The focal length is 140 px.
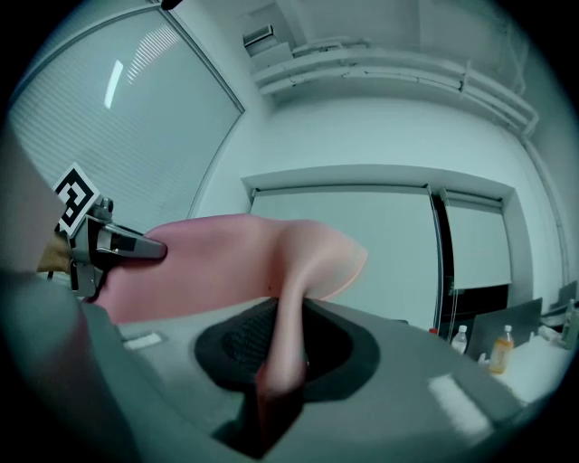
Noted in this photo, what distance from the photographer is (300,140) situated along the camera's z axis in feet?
3.04

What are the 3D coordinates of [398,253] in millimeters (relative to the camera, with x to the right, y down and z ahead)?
(594, 118, 630)

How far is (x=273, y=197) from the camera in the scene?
103.1 cm

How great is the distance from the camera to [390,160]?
0.64 meters

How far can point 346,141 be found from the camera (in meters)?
0.78

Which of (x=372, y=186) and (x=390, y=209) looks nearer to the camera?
(x=390, y=209)

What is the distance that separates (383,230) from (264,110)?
5.266 ft

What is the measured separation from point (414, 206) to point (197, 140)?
55.23 inches

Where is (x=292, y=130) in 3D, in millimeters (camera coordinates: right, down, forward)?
(20, -870, 1010)

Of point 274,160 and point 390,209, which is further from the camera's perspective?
point 274,160

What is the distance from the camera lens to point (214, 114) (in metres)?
0.72

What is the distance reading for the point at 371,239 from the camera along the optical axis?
70.6 centimetres

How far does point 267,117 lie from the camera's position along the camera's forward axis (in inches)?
48.32

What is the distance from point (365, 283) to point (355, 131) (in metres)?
1.01

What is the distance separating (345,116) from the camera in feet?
2.88

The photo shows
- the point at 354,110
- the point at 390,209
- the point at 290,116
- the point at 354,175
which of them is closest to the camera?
the point at 390,209

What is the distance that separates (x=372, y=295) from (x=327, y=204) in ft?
1.96

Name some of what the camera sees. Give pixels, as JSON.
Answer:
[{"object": "pink sheet", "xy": [287, 331]}]
